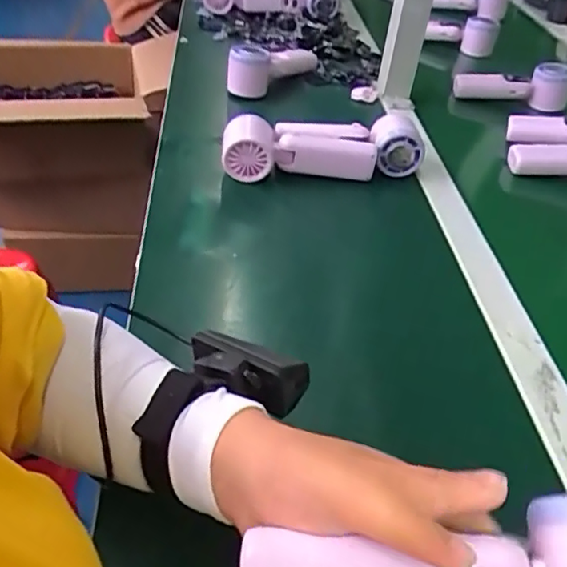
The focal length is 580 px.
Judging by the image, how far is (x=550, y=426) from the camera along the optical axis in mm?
427

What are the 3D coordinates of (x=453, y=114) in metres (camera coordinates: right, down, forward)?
(0.268, -0.265, 0.920)

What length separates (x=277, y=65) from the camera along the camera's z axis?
0.842 meters

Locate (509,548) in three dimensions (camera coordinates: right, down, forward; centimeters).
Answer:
(8.1, 9.5, 20.9)

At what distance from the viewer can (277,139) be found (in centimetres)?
63.8

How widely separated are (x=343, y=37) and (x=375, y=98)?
8.50 inches

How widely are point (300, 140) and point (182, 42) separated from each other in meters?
0.423

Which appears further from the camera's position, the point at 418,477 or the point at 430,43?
the point at 430,43

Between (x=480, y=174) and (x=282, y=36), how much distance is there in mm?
437

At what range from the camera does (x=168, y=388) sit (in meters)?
0.302

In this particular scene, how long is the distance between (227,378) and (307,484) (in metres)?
0.098

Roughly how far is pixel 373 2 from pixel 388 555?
59.70 inches

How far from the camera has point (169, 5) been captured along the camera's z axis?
1465 millimetres

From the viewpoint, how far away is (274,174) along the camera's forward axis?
0.667 metres

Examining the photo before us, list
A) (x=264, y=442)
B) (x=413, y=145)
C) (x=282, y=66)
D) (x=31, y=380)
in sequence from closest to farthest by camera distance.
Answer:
(x=264, y=442) → (x=31, y=380) → (x=413, y=145) → (x=282, y=66)

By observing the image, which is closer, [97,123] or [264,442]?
[264,442]

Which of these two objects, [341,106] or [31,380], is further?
[341,106]

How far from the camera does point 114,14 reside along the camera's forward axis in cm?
159.5

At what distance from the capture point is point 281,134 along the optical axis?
0.642 m

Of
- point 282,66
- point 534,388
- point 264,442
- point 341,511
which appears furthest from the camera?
point 282,66

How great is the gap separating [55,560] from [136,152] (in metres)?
1.171

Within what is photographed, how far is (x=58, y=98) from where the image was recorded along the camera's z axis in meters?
1.351

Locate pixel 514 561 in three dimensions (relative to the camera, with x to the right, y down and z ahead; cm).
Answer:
(8.2, 9.8, 20.6)
